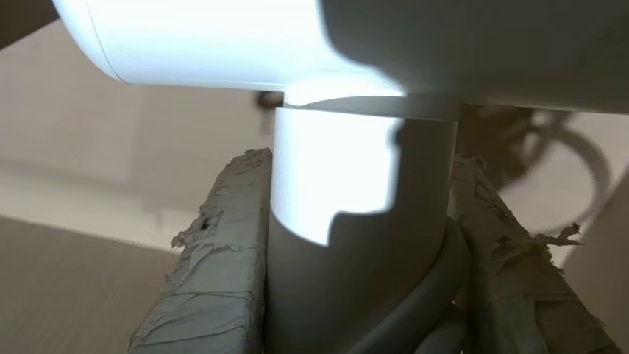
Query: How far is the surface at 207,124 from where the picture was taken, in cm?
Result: 24.2 cm
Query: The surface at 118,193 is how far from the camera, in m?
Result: 0.271 m
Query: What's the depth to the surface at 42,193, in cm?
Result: 27.9 cm
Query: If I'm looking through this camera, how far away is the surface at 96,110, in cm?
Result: 24.7 cm
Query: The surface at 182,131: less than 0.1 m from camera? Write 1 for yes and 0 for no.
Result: 0
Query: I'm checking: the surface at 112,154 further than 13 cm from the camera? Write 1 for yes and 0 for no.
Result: 1
